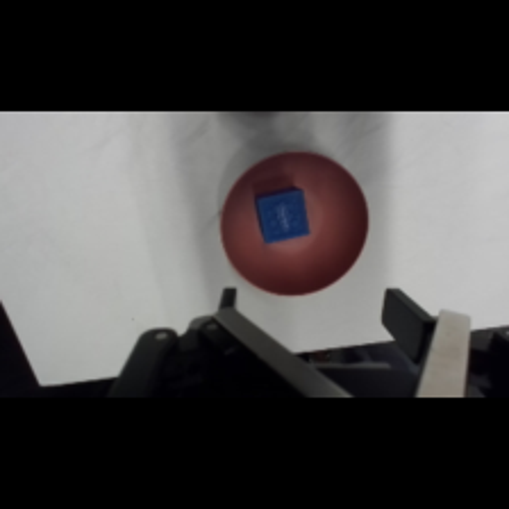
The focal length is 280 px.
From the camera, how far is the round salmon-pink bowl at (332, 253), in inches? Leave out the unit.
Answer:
14.4
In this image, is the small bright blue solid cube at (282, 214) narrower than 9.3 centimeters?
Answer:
Yep
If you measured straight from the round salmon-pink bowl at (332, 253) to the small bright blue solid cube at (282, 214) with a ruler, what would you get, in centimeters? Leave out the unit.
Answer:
8.6
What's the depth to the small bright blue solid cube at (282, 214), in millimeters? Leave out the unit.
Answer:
349
